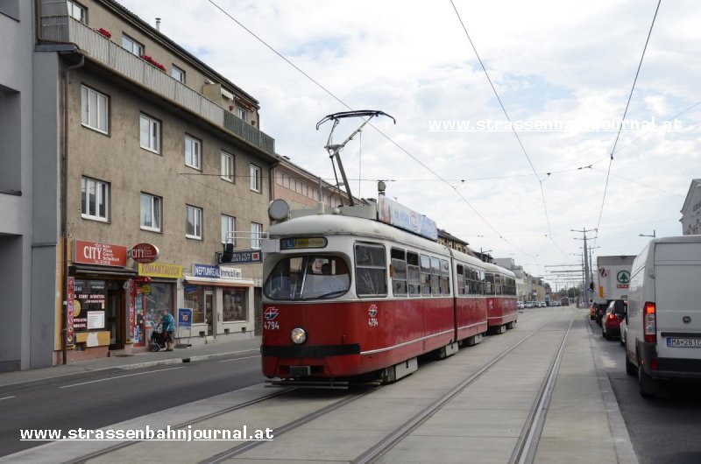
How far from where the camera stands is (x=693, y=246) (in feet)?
33.3

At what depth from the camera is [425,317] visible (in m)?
15.6

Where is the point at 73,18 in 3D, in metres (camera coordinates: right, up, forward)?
(-8.05, 6.20, 21.33)

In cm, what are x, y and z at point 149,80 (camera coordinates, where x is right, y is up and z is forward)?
(-699, 529, 2553)

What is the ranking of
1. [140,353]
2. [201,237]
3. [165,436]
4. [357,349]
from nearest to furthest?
[165,436] → [357,349] → [140,353] → [201,237]

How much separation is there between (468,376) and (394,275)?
2.63 m

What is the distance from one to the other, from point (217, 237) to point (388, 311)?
62.5 feet

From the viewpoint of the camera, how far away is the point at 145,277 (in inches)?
962

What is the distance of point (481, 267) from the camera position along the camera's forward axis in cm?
2578

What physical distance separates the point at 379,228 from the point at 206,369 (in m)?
7.71

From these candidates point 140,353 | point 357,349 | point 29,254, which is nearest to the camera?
point 357,349

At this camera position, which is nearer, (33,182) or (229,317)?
(33,182)

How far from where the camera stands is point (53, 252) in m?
20.4

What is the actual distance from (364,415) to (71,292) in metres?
13.7

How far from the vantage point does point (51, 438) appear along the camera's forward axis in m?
8.74

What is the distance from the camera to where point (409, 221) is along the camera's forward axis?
16047 mm

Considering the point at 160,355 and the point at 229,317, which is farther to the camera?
the point at 229,317

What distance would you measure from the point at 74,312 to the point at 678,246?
16601 mm

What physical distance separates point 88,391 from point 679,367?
10309 mm

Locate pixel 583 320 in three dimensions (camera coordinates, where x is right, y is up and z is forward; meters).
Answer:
(15.01, -5.74, 47.38)

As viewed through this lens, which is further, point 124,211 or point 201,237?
point 201,237

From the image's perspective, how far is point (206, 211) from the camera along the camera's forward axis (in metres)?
29.8

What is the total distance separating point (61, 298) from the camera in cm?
2053
